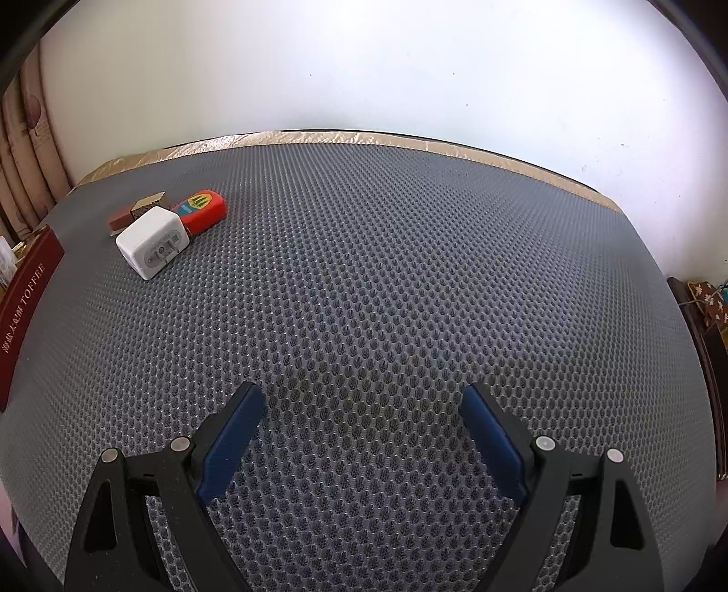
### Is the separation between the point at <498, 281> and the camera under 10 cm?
nope

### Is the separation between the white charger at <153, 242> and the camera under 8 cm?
nope

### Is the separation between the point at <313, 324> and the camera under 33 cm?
yep

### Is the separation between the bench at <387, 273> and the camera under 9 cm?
nope

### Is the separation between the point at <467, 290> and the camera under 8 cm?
nope

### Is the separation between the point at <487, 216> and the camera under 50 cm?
yep

